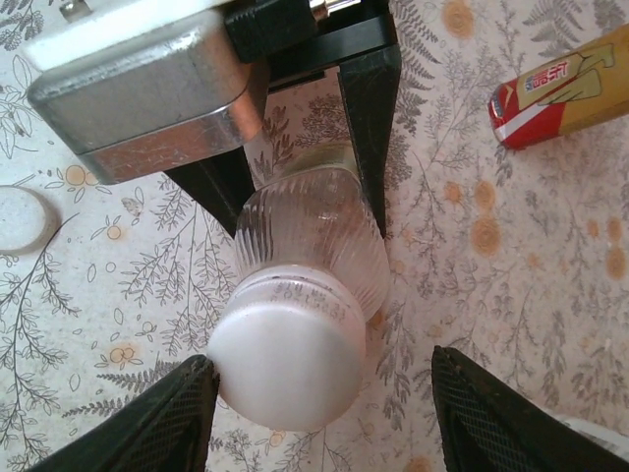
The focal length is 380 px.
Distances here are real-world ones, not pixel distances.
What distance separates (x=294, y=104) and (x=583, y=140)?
1.152ft

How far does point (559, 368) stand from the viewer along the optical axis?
0.395 metres

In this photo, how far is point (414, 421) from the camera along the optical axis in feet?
1.056

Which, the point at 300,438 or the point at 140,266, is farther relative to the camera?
the point at 300,438

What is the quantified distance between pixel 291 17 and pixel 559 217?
432 millimetres

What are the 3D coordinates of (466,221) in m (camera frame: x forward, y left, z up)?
(0.359, -0.141, 0.017)

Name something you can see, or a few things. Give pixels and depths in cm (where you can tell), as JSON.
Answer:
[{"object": "clear ribbed bottle", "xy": [314, 231]}, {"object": "loose white cap", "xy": [20, 216], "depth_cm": 21.6}]

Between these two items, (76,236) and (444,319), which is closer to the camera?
(76,236)

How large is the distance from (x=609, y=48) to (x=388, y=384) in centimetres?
30.4

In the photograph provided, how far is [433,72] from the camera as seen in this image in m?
0.356

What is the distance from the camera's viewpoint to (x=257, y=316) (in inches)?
3.52

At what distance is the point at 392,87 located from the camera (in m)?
0.124

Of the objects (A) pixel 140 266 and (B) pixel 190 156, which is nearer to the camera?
(B) pixel 190 156

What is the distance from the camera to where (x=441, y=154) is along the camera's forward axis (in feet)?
1.158

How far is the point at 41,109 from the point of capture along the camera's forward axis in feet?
0.235

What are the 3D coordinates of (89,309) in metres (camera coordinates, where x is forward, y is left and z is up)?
(0.237, 0.141, -0.043)

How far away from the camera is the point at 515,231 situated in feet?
1.255

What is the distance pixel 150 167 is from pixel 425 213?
0.291 metres
